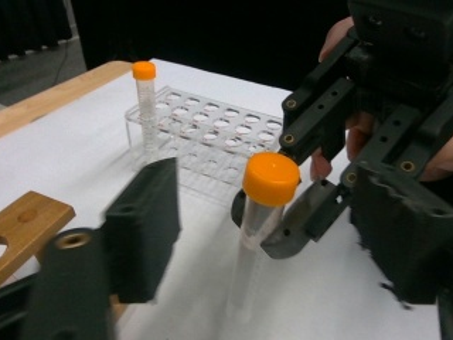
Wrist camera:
The width of the orange cap @ column 272, row 174 is 2 cm.
